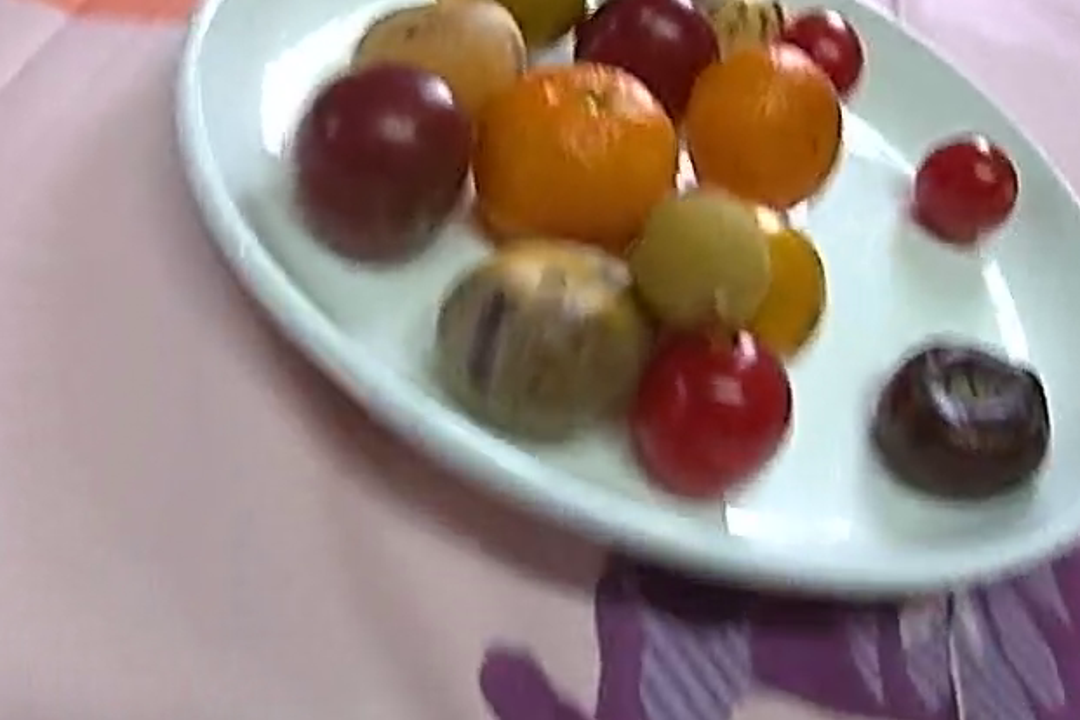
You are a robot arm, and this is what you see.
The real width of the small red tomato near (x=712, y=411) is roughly 1.2 in.
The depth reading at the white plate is 8.8 in.
